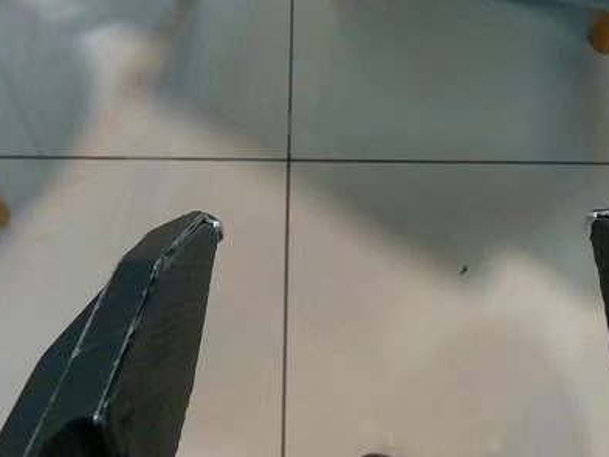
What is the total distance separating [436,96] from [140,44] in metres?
0.411

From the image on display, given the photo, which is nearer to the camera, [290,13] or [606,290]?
[606,290]

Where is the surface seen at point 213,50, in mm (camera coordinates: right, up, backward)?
(-125, 244, -869)

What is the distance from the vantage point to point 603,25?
2.668 feet

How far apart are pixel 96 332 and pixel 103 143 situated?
0.820m

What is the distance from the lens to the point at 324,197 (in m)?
0.831

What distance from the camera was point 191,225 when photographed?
104 mm

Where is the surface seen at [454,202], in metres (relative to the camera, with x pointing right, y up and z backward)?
(0.198, 0.034, -0.830)

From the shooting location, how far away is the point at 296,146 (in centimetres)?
84.4

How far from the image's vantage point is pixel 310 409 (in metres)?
0.772

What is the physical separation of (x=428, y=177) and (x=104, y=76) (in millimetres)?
455

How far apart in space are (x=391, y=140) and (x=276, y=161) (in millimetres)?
156

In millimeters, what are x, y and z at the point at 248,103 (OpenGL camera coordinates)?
(-75, 169, -856)

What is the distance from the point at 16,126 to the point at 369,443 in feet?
1.978

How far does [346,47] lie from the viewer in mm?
866

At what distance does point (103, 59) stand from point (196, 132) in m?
0.166

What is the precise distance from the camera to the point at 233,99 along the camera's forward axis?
0.858 meters

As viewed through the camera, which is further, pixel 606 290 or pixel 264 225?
pixel 264 225

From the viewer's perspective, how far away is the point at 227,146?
2.779 ft

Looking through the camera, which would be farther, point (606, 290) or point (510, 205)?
point (510, 205)

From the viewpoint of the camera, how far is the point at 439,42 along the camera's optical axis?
0.866 m
